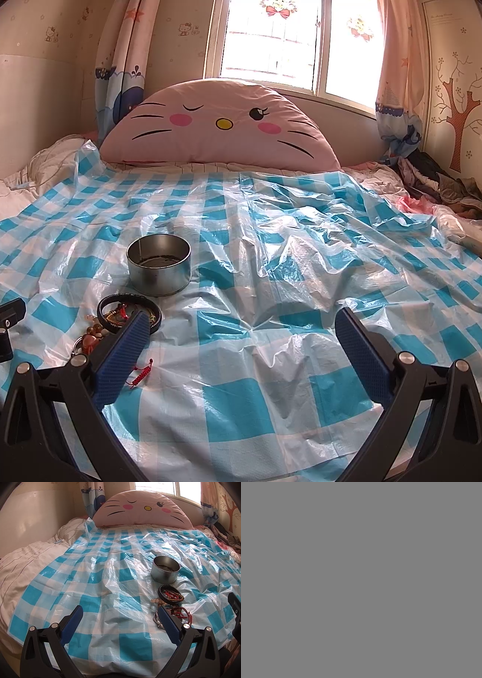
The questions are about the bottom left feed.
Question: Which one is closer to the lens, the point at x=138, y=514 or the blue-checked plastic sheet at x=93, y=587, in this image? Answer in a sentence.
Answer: Of the point at x=138, y=514 and the blue-checked plastic sheet at x=93, y=587, the shallower in depth is the blue-checked plastic sheet at x=93, y=587.

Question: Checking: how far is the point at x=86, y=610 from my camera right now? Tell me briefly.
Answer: The point at x=86, y=610 sits 20.6 centimeters from the camera.

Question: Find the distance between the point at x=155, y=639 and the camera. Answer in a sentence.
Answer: The z-distance from the camera to the point at x=155, y=639 is 12.7 centimeters.

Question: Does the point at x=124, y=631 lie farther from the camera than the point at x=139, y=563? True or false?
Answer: false

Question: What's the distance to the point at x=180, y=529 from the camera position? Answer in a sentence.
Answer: The distance between the lens and the point at x=180, y=529 is 67.2 centimeters.

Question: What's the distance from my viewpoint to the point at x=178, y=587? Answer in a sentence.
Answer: From the viewpoint of this photo, the point at x=178, y=587 is 24.9 centimeters away.

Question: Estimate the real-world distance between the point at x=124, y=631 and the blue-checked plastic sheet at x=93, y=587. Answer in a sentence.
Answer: The point at x=124, y=631 and the blue-checked plastic sheet at x=93, y=587 sit about 17.0 centimeters from each other.

